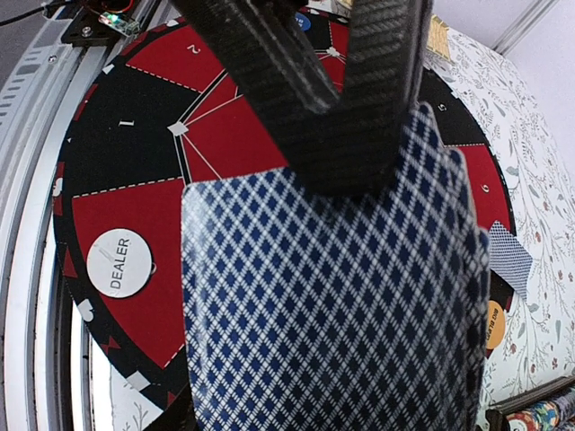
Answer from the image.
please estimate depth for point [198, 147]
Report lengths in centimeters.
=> 23.0 centimeters.
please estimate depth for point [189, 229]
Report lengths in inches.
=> 2.6 inches.
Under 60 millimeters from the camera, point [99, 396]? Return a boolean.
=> False
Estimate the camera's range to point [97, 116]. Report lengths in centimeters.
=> 21.5 centimeters.
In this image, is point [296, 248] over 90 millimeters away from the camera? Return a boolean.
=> False
